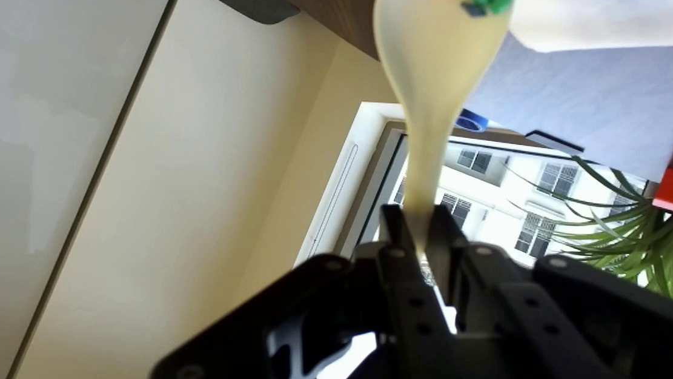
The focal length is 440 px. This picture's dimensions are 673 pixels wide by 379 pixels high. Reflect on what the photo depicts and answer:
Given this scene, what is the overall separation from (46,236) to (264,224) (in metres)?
0.709

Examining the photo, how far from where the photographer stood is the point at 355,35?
15.25 inches

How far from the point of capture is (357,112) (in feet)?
5.005

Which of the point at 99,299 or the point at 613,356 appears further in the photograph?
the point at 99,299

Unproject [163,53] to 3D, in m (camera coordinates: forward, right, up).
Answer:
(1.442, -0.563, 0.445)

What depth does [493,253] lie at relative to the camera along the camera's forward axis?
0.419 ft

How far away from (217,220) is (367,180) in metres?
0.572

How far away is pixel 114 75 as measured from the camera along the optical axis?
54.15 inches

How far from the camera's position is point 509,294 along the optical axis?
0.329 ft

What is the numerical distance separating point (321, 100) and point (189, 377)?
5.552 feet

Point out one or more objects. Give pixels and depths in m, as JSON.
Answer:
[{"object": "wooden spoon", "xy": [440, 48], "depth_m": 0.134}]

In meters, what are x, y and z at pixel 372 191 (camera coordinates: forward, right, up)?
(1.485, 0.121, -0.006)

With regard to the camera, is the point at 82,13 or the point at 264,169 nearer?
the point at 82,13

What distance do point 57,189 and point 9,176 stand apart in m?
0.127

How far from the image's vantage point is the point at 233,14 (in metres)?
1.542

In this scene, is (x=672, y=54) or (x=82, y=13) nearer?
(x=672, y=54)

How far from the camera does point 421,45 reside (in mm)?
135

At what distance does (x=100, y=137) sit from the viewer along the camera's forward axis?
1.391 m
